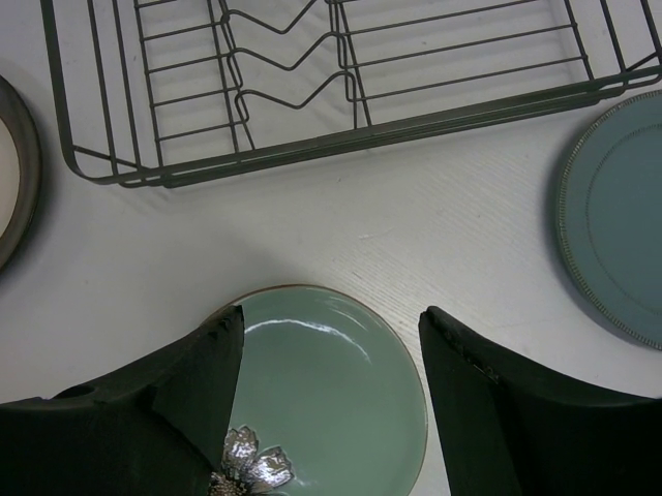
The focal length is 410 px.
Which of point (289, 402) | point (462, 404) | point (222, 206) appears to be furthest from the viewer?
point (222, 206)

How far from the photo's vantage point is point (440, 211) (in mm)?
338

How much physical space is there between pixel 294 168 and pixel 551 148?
0.723 ft

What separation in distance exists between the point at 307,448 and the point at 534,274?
0.229 m

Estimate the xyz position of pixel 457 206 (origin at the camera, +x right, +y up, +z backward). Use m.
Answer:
(0.101, 0.037, -0.339)

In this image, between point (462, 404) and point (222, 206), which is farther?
point (222, 206)

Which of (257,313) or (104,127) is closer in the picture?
(257,313)

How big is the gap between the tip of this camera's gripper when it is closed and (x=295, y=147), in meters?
0.128

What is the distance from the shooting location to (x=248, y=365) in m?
0.318

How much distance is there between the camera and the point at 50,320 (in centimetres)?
32.6

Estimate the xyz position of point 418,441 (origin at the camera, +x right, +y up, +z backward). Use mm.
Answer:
(64, -149, -314)

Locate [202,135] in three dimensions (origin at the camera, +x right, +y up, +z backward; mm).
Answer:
(-113, 97, -343)

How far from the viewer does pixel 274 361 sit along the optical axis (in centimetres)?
32.0

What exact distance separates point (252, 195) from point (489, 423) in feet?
0.939

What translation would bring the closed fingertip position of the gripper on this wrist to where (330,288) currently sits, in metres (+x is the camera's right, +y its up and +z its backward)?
(-0.002, -0.007, -0.178)

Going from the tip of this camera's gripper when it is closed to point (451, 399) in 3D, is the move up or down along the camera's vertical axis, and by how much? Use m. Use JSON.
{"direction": "down", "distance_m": 0.017}

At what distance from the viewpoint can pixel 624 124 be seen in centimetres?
33.5

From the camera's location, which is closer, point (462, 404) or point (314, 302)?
point (462, 404)

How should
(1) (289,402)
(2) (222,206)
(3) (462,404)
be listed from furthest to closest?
(2) (222,206), (1) (289,402), (3) (462,404)

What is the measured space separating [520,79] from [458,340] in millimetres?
324

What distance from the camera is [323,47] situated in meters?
0.352

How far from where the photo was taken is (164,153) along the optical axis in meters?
0.340

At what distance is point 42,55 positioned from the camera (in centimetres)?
35.3

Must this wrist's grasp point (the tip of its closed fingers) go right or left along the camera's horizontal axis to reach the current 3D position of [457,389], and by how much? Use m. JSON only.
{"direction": "right", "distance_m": 0.034}

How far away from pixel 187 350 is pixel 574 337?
32.6cm

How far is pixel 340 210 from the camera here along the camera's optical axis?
0.338m
